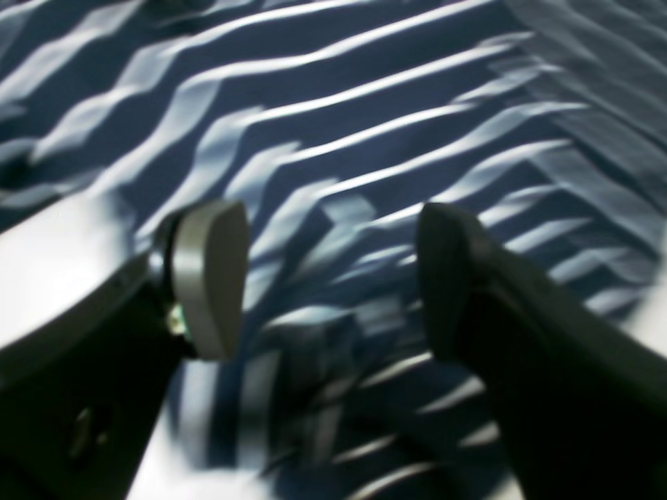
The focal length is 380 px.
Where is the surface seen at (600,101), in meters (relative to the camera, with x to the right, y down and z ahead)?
(0.170, -0.095, 0.243)

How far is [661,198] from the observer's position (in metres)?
0.235

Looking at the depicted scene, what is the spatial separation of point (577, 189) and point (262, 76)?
19.3 centimetres

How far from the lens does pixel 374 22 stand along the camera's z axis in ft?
0.746

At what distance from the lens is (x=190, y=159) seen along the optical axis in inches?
7.52

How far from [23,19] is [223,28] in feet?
0.368

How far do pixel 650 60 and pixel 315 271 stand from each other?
0.870ft

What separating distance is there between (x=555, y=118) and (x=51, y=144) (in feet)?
0.924

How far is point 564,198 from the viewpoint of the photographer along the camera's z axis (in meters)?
0.219

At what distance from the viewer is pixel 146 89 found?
19.4 centimetres

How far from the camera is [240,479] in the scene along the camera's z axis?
0.178 meters

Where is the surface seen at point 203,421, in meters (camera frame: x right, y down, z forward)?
(-0.062, 0.082, 0.179)

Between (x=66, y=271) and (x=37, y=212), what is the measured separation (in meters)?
0.032

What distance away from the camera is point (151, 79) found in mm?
196

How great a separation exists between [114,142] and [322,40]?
128 millimetres

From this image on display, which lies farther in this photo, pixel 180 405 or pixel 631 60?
pixel 631 60

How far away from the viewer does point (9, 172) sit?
18.0 cm

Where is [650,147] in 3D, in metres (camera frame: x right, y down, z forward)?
(0.200, -0.064, 0.240)

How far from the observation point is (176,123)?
193mm
